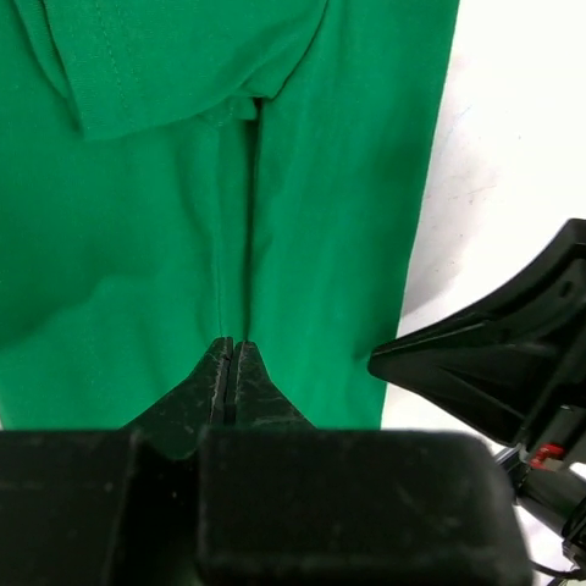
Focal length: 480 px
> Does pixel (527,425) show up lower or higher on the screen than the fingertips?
lower
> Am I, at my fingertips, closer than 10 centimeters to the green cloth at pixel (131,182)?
yes
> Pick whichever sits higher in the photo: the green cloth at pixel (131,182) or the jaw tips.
the green cloth at pixel (131,182)
